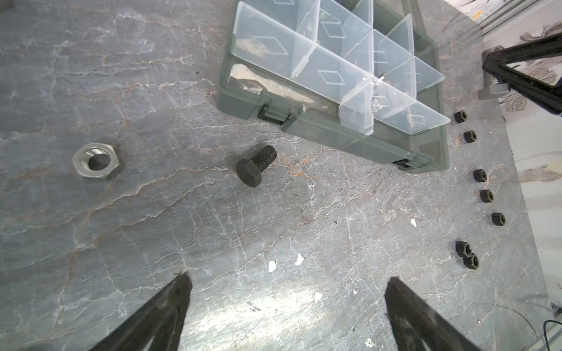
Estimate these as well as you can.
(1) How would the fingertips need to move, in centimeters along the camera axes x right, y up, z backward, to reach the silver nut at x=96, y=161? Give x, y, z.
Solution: (-14.1, 5.9, -5.1)
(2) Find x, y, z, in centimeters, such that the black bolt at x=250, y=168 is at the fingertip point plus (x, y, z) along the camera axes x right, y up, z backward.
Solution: (-3.1, 5.4, -7.7)
